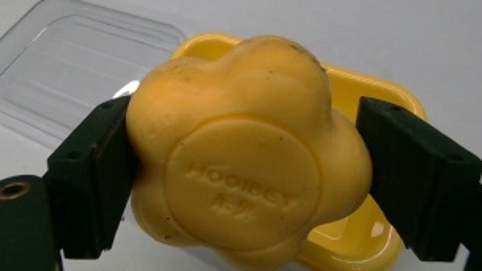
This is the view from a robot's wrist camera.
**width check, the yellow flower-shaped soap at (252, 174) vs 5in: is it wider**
no

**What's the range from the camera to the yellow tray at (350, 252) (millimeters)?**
132mm

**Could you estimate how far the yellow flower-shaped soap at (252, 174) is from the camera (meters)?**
0.073m

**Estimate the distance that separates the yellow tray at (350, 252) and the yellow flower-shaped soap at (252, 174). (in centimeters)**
8.5cm

